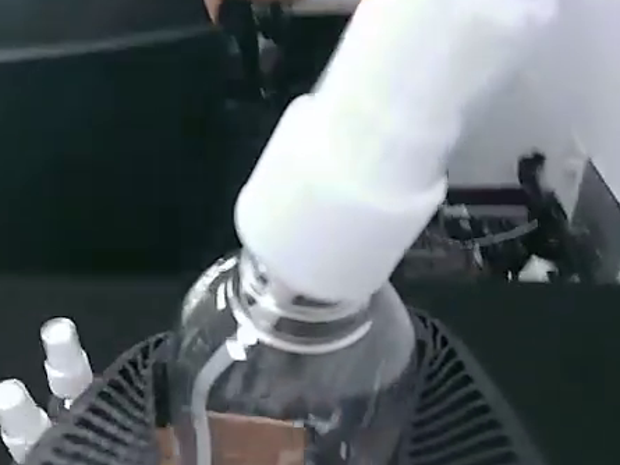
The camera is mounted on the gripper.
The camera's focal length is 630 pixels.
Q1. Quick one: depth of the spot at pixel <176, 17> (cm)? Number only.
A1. 72.5

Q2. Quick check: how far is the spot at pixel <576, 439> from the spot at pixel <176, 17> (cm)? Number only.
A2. 59.2

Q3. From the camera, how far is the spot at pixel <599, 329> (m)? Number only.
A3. 0.464

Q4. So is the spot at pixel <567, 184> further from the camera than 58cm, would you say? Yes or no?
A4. yes

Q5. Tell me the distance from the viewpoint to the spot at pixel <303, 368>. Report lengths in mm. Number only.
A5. 96

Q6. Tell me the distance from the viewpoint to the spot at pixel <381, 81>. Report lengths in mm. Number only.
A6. 71

